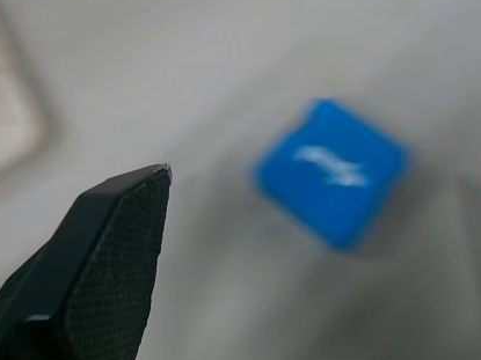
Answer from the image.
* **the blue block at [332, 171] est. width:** 3.0 centimeters
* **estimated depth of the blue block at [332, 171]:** 11.7 centimeters
